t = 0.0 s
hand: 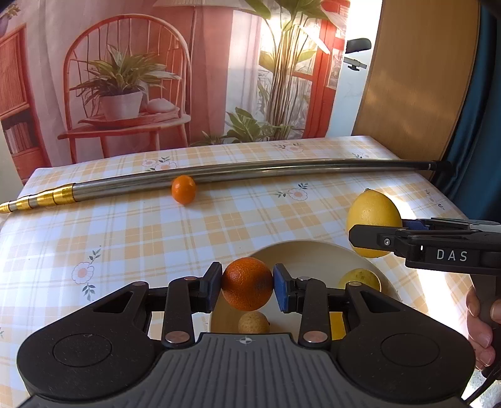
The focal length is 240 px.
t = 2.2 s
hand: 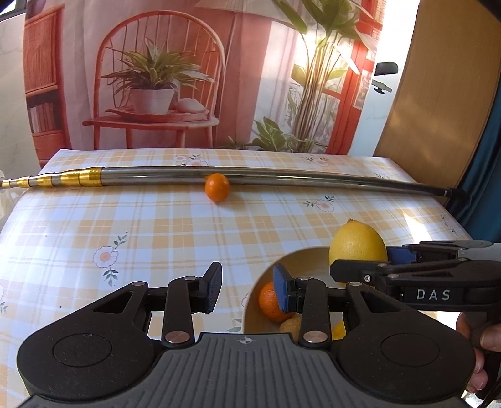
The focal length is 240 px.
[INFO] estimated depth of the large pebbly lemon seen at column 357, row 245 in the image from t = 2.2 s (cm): 17.8
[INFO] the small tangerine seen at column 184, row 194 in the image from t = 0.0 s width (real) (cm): 3.4
